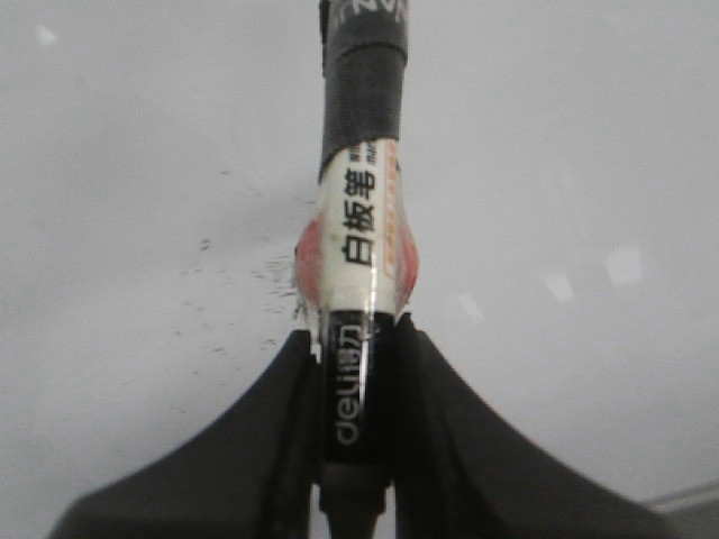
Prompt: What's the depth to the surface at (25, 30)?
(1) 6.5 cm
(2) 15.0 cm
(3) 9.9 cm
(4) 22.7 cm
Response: 4

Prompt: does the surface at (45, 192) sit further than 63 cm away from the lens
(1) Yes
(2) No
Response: 2

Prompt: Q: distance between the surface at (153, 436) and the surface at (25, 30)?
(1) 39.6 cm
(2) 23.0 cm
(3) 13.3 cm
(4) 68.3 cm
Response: 2

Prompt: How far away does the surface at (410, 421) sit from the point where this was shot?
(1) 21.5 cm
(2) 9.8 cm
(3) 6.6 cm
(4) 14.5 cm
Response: 2

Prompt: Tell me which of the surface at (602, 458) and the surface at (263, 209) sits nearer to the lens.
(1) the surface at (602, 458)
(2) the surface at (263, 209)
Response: 2

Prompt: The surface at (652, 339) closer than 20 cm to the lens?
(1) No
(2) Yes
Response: 1

